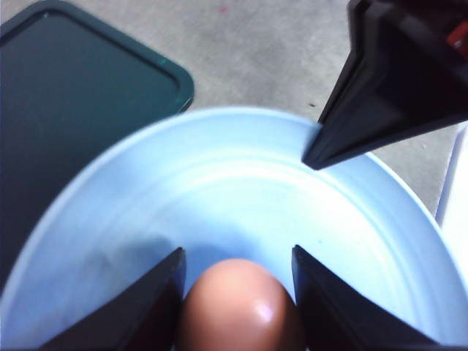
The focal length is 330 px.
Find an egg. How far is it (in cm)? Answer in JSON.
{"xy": [238, 308], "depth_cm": 9.5}
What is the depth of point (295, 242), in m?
0.188
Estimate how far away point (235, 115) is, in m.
0.174
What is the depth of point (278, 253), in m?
0.185
